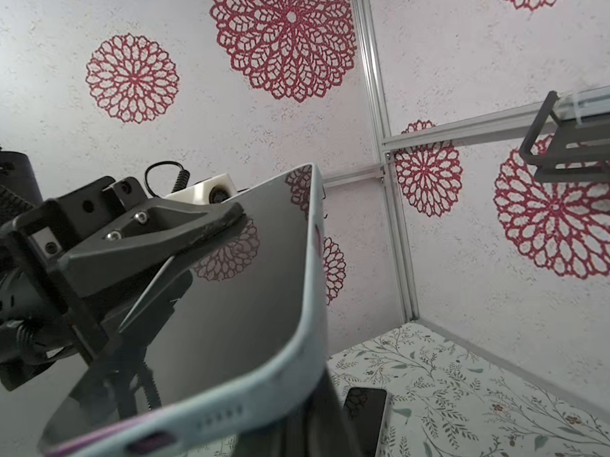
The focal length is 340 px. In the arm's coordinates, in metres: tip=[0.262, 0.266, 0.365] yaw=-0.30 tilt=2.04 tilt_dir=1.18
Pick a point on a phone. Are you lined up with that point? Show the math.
Phone: pixel (211, 360)
Where the gripper would land, going straight down: (293, 373)
Gap right in the image: about -0.016 m
Gap up in the image: about -0.021 m, ignoring height (the point only appears above the landing spot because of the viewpoint)
Image right, in the arm's axes = (cos(yaw), sin(yaw)) = (cos(-0.30), sin(-0.30)) = (0.955, -0.296)
Image up, in the arm's axes = (-sin(yaw), cos(yaw)) = (0.296, 0.955)
Move = gap right * image right + gap up * image up = -0.016 * (0.955, -0.296) + (-0.021) * (0.296, 0.955) = (-0.021, -0.015) m
New position = tip + move = (0.262, 0.266) + (-0.021, -0.015) = (0.241, 0.251) m
Length of the move = sqrt((-0.021)^2 + (-0.015)^2) = 0.026 m
Lined up (within 0.02 m)? 0.026 >= 0.02, so no
